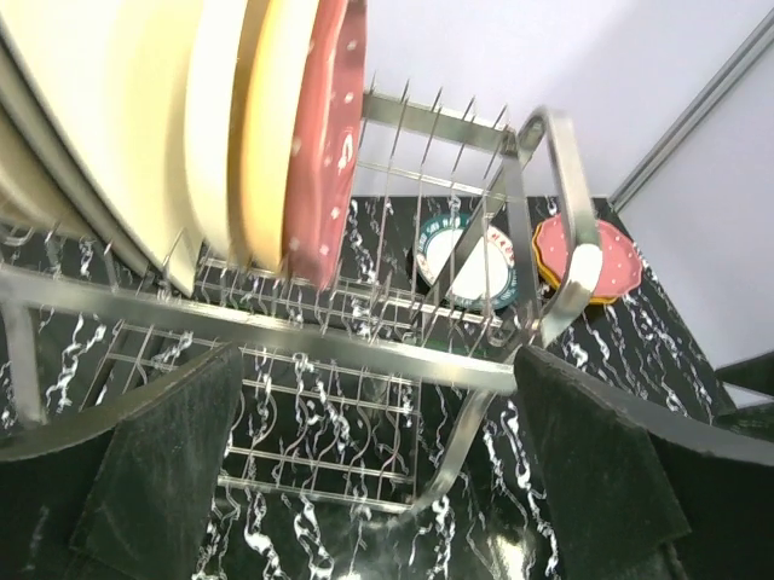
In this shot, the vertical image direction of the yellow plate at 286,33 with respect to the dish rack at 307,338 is up.
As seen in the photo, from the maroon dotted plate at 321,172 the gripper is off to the right.
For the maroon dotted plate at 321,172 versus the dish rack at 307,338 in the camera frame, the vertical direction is up.
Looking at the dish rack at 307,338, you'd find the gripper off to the right in this shot.
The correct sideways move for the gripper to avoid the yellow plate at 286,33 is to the right.
